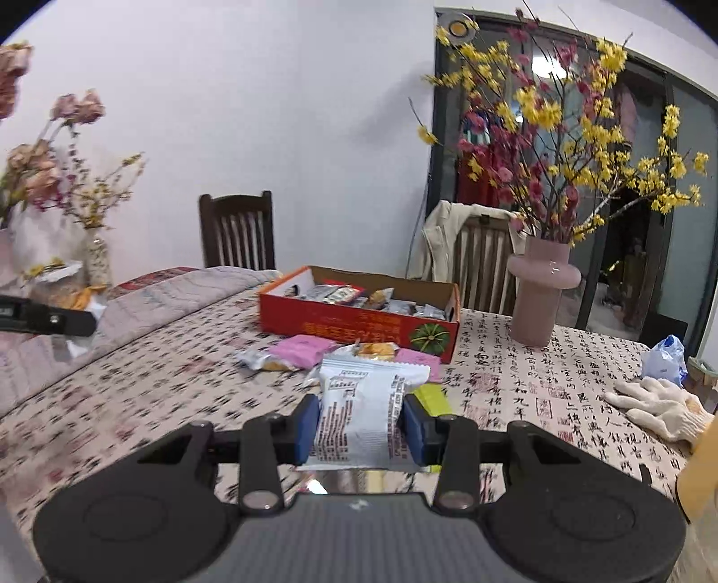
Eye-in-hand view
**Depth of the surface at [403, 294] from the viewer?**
That's 26.9 in.

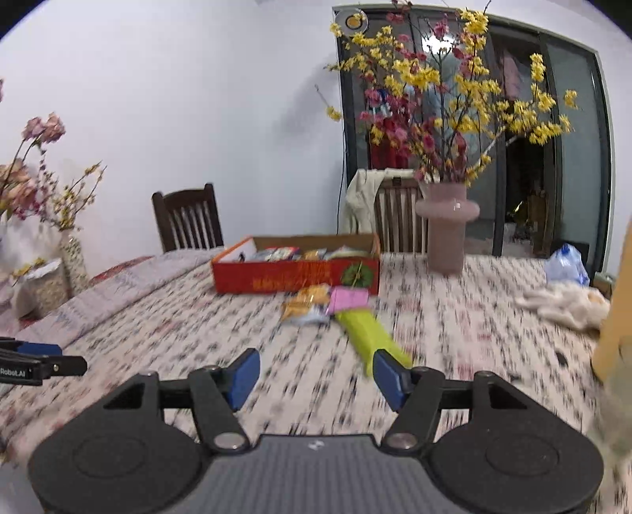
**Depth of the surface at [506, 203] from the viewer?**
That's 120.8 in.

